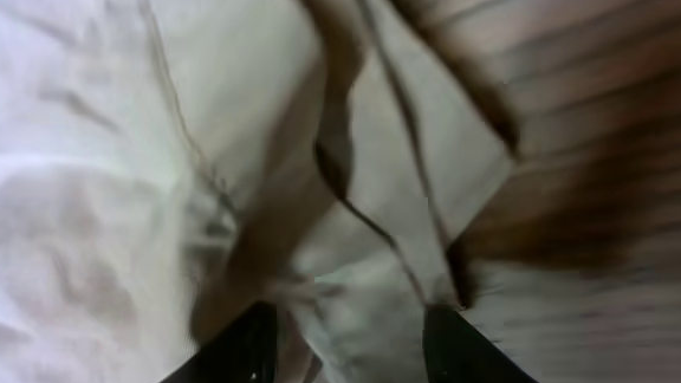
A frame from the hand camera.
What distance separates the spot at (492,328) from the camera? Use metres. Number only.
0.111
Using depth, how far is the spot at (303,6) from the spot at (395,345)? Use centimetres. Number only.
11.2
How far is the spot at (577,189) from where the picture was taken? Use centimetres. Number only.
8.9
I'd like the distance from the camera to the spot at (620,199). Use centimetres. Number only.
8.6
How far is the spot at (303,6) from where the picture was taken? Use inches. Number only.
4.2
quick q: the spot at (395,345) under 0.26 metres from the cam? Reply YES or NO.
YES
